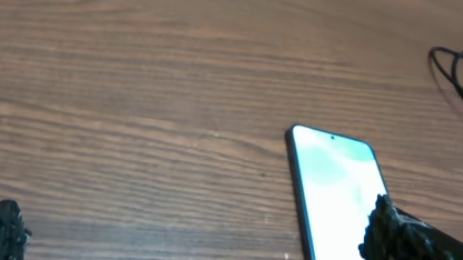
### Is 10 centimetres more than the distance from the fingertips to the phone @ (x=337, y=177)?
no

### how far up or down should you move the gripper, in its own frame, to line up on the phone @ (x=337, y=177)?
down 9.4 centimetres

